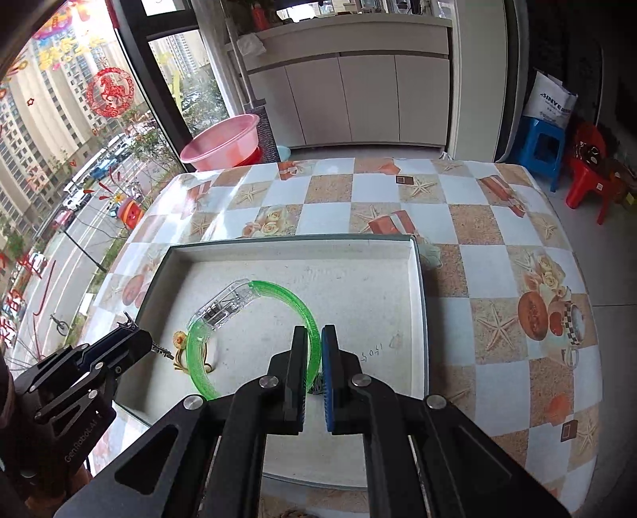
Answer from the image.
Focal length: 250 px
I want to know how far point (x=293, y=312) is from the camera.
approximately 22.9 cm

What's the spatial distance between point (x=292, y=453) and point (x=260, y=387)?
approximately 13.6 cm

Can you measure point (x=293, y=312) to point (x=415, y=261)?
approximately 12.1 cm

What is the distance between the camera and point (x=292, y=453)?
approximately 15.6 cm

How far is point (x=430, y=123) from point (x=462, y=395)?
approximately 142.1 cm

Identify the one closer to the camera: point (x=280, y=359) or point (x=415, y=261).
point (x=280, y=359)

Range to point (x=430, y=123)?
approximately 107.4 cm

